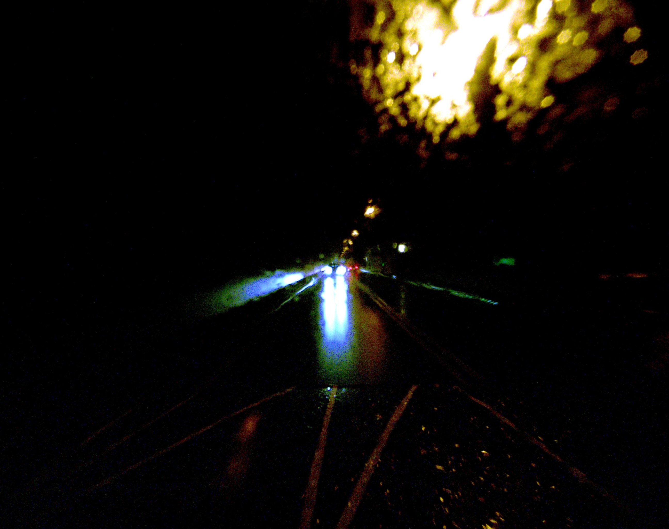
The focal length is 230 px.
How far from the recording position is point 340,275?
93.0ft

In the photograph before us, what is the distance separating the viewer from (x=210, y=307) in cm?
629

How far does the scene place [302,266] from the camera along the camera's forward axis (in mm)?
23925

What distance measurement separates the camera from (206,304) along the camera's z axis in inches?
240

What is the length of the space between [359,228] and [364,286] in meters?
8.34

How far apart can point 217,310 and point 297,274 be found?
537 inches

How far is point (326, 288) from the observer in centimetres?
1572

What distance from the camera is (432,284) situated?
15.3 metres

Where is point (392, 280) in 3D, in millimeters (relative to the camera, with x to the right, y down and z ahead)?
(5153, 1177, 21499)

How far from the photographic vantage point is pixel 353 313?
7817mm

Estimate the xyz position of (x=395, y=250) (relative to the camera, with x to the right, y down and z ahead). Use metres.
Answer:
(7.02, -1.92, 27.63)

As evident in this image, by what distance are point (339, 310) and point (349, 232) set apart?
59.9 ft

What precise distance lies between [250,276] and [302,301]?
254cm

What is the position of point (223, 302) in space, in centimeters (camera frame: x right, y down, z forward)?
(-332, 105, 694)

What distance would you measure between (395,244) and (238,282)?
2167 cm

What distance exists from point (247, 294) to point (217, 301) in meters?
2.10

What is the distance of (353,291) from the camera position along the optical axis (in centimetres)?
1404

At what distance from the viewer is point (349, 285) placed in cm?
1696
